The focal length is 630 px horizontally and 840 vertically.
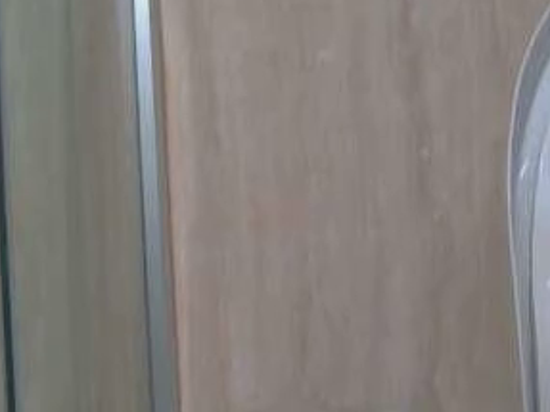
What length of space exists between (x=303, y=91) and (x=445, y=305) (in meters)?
0.29

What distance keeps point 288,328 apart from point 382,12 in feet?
1.14

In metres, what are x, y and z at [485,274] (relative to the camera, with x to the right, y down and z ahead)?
(0.273, 0.068, 0.806)

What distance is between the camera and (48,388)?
54.4 centimetres

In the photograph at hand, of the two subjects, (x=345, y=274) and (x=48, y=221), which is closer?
(x=48, y=221)

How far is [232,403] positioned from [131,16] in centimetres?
40.6

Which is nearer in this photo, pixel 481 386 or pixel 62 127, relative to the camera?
pixel 62 127

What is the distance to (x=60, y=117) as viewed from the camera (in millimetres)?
600

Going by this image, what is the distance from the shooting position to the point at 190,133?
86.5 centimetres

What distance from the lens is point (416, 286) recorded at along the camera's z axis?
0.81 m

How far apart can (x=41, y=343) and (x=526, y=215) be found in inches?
16.64

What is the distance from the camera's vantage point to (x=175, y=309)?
84.5 centimetres

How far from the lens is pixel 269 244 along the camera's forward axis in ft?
2.75

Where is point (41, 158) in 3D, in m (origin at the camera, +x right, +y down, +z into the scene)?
(-0.205, -0.031, 0.545)

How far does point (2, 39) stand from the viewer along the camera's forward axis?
0.49m

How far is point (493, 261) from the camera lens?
806 millimetres

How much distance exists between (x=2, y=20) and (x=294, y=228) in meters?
0.43

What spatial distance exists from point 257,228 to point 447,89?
0.956 ft

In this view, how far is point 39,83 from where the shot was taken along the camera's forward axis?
1.814 ft

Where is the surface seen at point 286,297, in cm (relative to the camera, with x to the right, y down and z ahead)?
(1.3, 9.3, 82.7)

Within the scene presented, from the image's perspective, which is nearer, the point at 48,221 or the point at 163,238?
the point at 48,221
